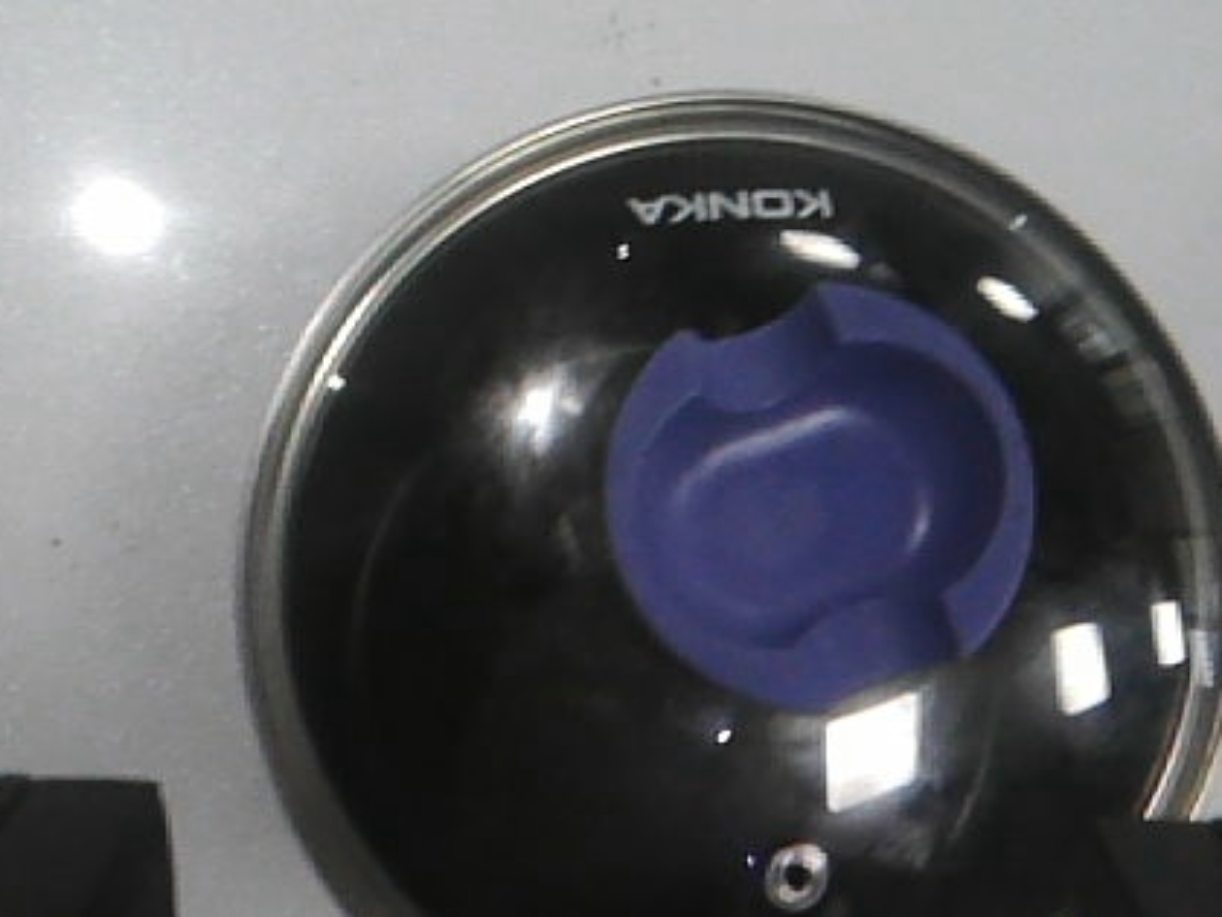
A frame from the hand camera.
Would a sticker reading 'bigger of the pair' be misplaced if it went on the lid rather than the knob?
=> No
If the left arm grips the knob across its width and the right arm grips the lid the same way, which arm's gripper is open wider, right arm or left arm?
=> Right arm
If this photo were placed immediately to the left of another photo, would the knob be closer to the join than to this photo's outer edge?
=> Yes
